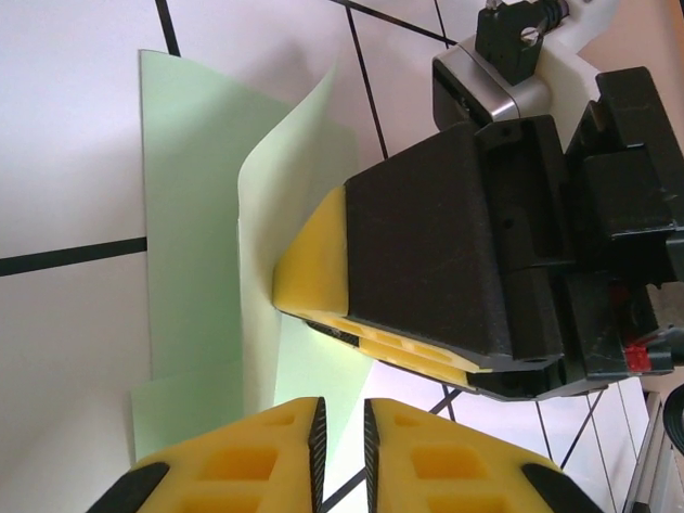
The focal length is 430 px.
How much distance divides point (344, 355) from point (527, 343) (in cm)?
9.0

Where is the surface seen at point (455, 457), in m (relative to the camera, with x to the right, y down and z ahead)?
(0.019, 0.034, 0.072)

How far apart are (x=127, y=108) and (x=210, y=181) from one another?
31 mm

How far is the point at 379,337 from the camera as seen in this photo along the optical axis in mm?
112

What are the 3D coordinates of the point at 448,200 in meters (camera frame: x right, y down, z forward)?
(0.024, -0.013, 0.098)

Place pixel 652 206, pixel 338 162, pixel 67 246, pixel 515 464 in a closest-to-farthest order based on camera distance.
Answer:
pixel 515 464 < pixel 652 206 < pixel 67 246 < pixel 338 162

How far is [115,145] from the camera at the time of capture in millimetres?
118

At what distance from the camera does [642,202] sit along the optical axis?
8.4 centimetres

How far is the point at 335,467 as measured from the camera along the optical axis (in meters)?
0.153

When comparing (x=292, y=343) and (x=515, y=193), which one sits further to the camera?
(x=292, y=343)

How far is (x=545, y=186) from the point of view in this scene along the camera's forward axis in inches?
3.92

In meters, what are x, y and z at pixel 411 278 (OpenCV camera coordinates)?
(0.016, 0.005, 0.096)

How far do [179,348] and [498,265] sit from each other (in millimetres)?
88

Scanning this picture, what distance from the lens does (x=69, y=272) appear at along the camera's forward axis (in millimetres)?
104

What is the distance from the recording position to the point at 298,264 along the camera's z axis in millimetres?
120

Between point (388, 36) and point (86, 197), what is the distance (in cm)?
18.4

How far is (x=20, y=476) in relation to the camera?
0.298ft

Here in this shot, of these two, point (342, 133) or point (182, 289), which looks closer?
point (182, 289)

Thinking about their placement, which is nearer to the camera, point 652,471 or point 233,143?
point 233,143

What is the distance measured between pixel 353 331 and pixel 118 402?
0.063 metres

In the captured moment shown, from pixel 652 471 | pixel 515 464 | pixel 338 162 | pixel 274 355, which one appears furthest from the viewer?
pixel 652 471

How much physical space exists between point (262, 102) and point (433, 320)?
109 mm

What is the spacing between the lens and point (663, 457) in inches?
20.07
